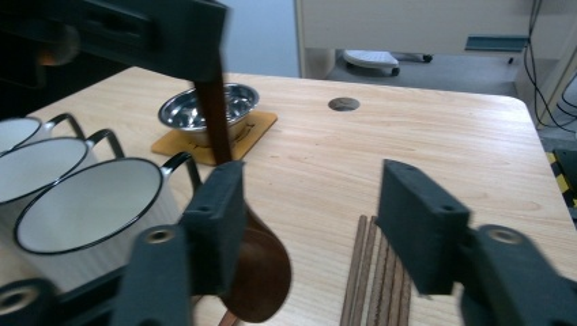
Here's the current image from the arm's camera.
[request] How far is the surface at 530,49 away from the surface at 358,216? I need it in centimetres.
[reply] Around 140.0 cm.
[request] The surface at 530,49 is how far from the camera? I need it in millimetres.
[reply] Around 1200 mm.
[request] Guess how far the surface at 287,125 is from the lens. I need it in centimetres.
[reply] Around 43.0 cm.
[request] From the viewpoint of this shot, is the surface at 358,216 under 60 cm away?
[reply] Yes.
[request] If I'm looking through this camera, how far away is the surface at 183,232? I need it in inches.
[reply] Around 2.7 in.
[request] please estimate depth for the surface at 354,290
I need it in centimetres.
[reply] Around 22.3 cm.
